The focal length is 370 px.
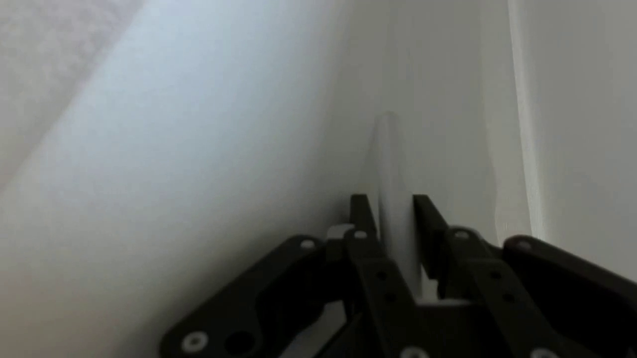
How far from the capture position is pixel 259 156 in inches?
5.39

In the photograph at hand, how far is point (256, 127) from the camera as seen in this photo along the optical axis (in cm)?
13.8

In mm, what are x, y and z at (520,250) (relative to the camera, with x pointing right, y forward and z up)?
(64, 116, -22)

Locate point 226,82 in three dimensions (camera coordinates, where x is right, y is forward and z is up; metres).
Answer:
(-0.034, 0.131, 0.035)

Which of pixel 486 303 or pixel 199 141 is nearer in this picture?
pixel 486 303

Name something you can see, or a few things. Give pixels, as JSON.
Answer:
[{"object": "curtain", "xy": [448, 125]}]

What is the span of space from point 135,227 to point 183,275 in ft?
0.067

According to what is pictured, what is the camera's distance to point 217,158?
0.124m

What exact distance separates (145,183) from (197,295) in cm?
3.8

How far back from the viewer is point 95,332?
9.5 cm

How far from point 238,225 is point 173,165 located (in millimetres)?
30

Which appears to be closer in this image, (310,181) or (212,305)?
(212,305)

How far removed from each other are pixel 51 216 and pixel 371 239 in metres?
0.093

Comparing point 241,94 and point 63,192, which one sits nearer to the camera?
point 63,192

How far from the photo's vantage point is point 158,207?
109mm

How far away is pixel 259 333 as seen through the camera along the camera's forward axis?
8.6cm

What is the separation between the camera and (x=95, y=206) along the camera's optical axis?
0.326 feet

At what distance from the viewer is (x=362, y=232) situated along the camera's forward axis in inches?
5.09
